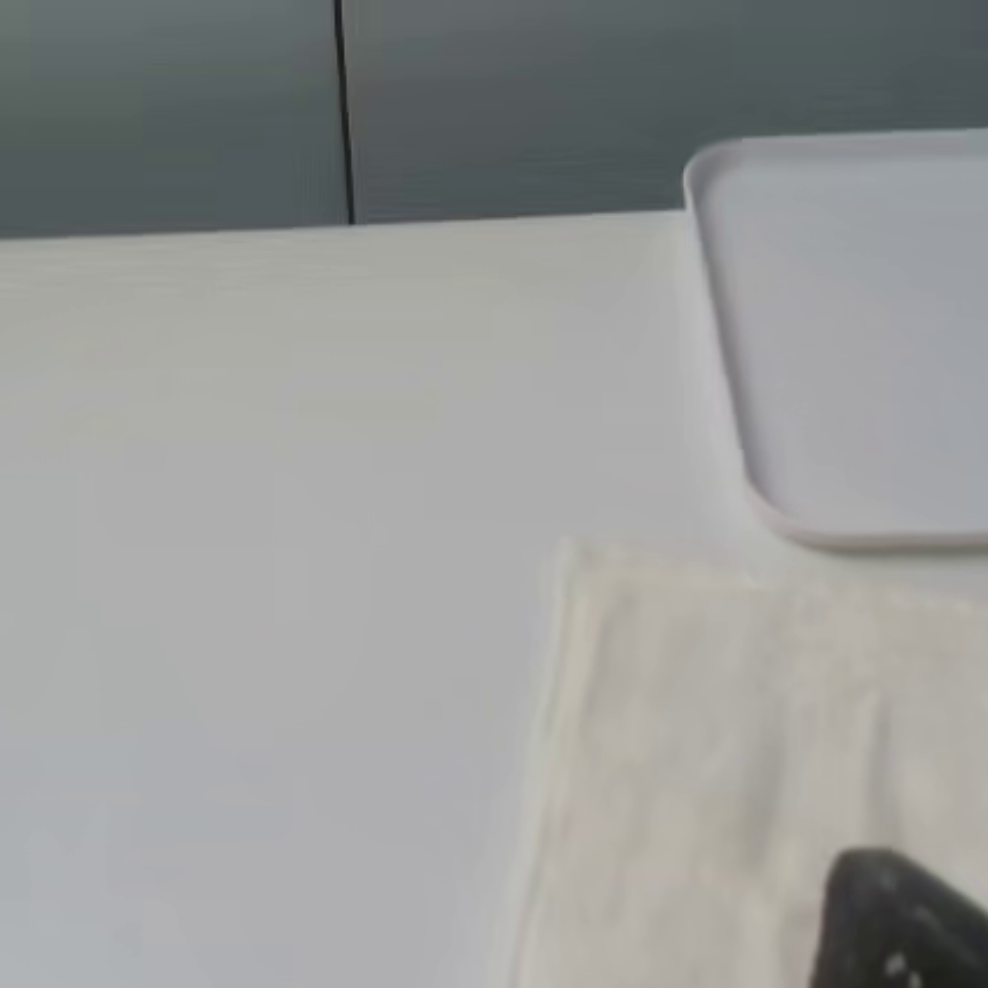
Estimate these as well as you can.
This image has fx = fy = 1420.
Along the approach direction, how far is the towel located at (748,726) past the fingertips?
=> About 32.2 centimetres
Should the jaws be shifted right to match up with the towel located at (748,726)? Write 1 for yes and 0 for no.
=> 1
